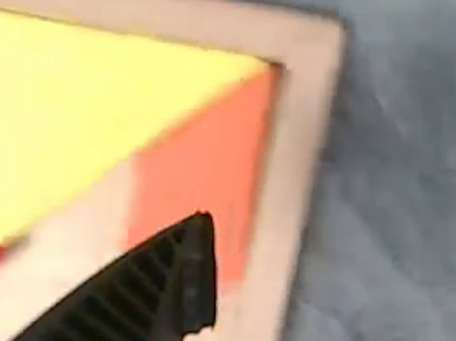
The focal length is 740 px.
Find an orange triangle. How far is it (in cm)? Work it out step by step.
Location: (203, 167)
Opposite edges: (136, 158), (257, 179)
Size in pixels = √((257 − 136)² + (179 − 158)²) = 123 px
Real size ≈ 2.7 cm
Distance from the camera = focal length × real size ÷ size in pixels = 740 × 2.7 ÷ 123 = 16.2 cm
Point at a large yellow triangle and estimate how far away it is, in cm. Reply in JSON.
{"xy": [13, 106], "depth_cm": 15.9}
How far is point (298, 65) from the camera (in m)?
0.159
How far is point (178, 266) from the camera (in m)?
0.111
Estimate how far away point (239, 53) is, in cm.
15.8
